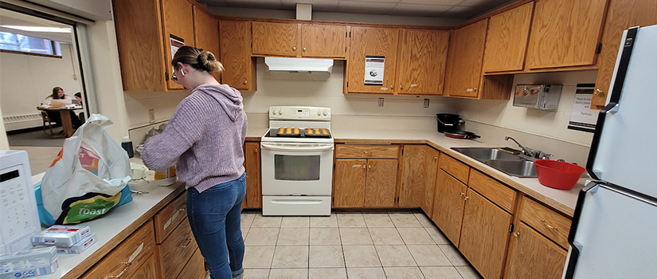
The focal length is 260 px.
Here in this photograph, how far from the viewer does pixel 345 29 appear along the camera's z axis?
9.06ft

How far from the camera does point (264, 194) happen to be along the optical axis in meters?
2.74

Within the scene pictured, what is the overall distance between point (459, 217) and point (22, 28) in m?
2.99

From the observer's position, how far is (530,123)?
221cm

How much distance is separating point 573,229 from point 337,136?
2016mm

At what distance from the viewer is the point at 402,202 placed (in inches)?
115

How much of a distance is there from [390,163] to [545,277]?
1565 millimetres

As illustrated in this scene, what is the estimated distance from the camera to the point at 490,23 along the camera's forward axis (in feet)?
7.58

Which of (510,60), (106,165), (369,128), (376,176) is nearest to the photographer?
(106,165)

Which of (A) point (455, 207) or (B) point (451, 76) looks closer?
(A) point (455, 207)

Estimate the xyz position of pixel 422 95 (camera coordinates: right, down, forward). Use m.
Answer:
(1.09, -0.51, 3.00)

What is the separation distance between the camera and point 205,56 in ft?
4.29

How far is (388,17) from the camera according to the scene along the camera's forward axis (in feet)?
10.1

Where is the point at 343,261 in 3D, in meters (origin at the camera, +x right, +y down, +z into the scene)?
(0.13, 1.01, 2.14)

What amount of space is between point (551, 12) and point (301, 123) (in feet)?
7.82

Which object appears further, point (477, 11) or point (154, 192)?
point (477, 11)

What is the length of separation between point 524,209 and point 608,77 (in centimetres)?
80

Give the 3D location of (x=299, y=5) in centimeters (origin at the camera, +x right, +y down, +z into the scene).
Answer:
(-32, -144, 276)

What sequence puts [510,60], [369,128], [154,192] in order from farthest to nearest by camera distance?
[369,128] > [510,60] > [154,192]

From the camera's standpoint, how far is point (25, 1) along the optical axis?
122cm

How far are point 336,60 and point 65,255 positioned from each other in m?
2.81

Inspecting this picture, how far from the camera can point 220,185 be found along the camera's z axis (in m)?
1.29

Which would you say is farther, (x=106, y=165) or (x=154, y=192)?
(x=154, y=192)
